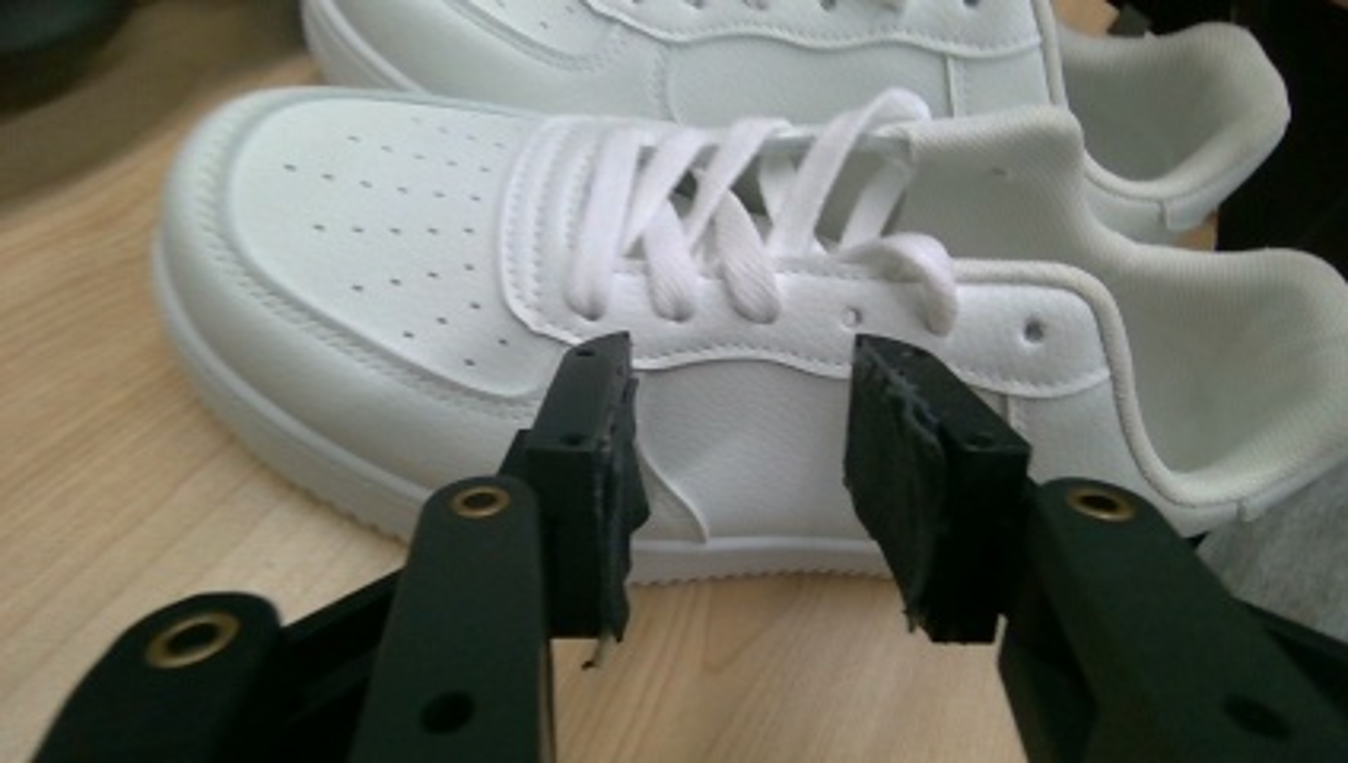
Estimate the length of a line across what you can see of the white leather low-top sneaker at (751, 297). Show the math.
Actual size ≈ 9.7 cm
Opposite edges: (750, 571), (753, 123)
Apparent size = √((753 − 750)² + (571 − 123)²) = 448 px
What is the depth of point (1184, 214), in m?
0.19
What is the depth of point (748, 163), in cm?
14.1
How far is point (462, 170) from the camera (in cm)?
14.3
